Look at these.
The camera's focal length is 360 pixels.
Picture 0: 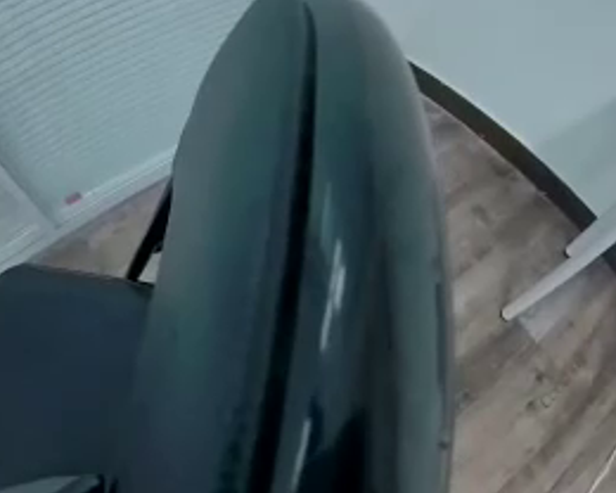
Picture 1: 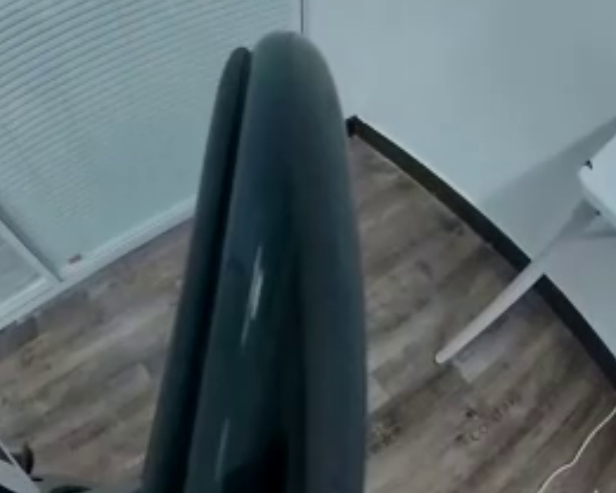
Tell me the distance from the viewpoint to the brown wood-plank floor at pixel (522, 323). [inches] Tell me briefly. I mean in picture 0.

38.4in or so.

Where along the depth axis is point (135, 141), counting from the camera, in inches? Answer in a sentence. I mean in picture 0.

That's 37.7in.

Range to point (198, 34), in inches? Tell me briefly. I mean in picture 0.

Around 34.1in.

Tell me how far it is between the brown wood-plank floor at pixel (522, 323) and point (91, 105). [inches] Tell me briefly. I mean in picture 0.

50.6in

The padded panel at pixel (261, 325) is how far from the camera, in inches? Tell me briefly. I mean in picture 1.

Around 2.5in.

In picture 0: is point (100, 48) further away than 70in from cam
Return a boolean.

false

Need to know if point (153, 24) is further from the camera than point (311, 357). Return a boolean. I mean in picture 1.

true

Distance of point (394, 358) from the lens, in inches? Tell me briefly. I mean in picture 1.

43.3in, roughly.

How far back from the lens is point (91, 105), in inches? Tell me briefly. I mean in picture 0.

About 30.8in.

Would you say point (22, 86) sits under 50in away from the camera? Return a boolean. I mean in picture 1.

true

